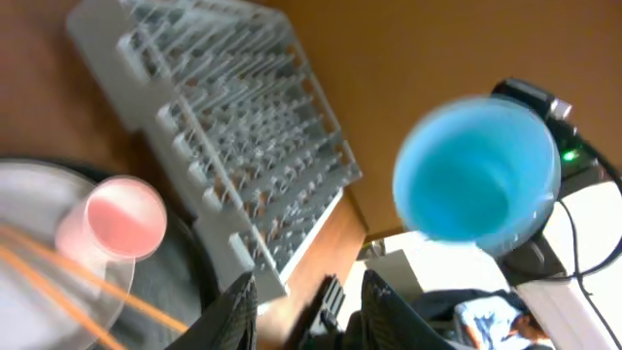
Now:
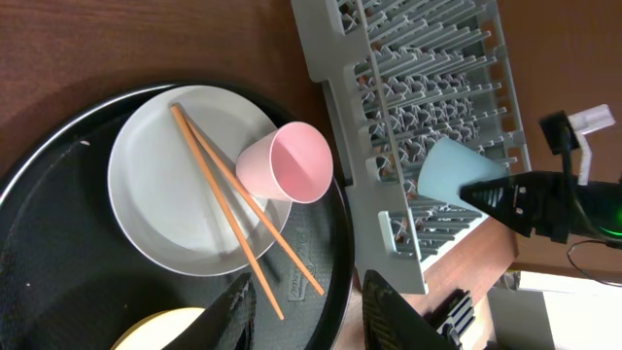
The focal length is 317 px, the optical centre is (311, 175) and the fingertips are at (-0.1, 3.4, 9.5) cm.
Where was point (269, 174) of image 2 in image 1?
[93, 241]
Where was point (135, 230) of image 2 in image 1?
out of view
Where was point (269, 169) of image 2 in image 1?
[92, 236]
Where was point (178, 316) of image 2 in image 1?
out of view
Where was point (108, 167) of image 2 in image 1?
out of view
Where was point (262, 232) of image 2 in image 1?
[109, 299]
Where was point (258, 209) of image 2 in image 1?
[95, 277]
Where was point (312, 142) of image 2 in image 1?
[135, 195]
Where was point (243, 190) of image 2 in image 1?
[71, 263]
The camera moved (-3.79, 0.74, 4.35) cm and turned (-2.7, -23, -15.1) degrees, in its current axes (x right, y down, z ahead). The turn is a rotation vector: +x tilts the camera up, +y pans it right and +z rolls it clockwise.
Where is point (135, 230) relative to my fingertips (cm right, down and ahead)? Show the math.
Match in image 1: out of view, so can't triangulate
Depth ≈ 26.6 cm
Right of the camera ≈ -14.9 cm
Down from the camera ≈ 4.7 cm
Offset = (right, down, depth) - fingertips = (-14.9, 4.7, 26.6) - (-0.1, 3.4, 9.5) = (-14.8, 1.3, 17.1) cm
Between the fingers? no
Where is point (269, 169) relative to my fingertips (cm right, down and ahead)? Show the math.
Match in image 1: (92, 236)
Lens distortion: small, but the point shifts too little to triangulate reliably
Depth ≈ 27.2 cm
Right of the camera = (x - centre x) × depth / focal length = (269 - 311) × 27.2 / 317 = -3.6 cm
Down from the camera = (y - centre y) × depth / focal length = (169 - 175) × 27.2 / 317 = -0.5 cm
Offset = (right, down, depth) - fingertips = (-3.6, -0.5, 27.2) - (-0.1, 3.4, 9.5) = (-3.5, -3.9, 17.7) cm
Between the fingers? no
